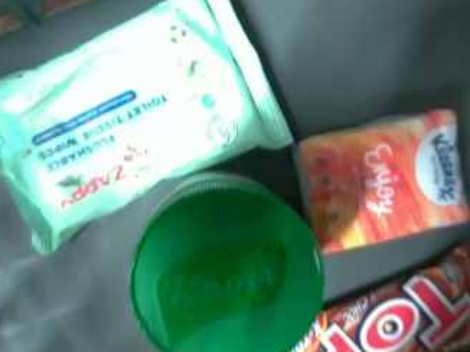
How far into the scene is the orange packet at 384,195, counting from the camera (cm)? 21.0 centimetres
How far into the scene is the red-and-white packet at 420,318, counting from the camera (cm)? 23.0 centimetres
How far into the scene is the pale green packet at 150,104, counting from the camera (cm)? 20.4 centimetres
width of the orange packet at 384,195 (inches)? 2.8 inches
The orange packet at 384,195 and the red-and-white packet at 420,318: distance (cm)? 6.8 centimetres
